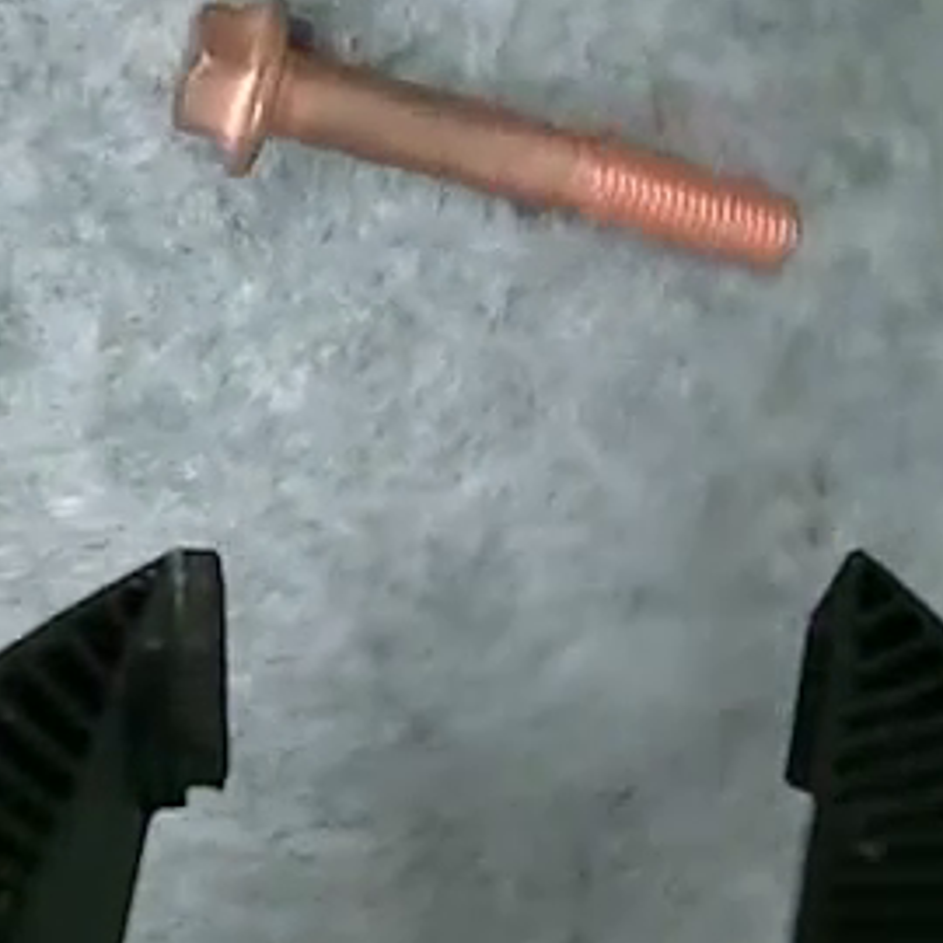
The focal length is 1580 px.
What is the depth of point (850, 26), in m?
0.186
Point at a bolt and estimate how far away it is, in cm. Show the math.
Pixel: (487, 151)
Opposite edges: (180, 73), (764, 182)
Span in pixels = √((764 - 180)² + (182 - 73)²) = 594 px
True span ≈ 6.9 cm
Distance = focal length · true span / span in pixels = 1580 · 6.9 / 594 = 18.4 cm
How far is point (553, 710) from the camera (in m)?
0.218
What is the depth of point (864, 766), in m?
0.099
